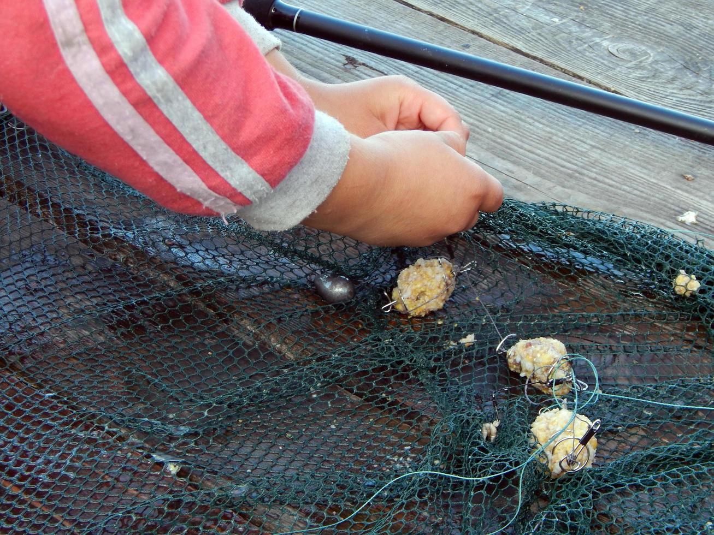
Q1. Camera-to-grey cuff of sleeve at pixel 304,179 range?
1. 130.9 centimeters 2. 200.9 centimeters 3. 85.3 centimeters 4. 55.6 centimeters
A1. 4

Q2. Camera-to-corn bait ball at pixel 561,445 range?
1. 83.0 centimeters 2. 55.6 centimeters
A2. 2

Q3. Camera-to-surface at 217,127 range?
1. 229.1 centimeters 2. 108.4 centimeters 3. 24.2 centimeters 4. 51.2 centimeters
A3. 4

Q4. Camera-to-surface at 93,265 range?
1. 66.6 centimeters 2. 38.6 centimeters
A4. 1

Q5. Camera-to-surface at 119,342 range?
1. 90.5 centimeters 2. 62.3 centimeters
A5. 2

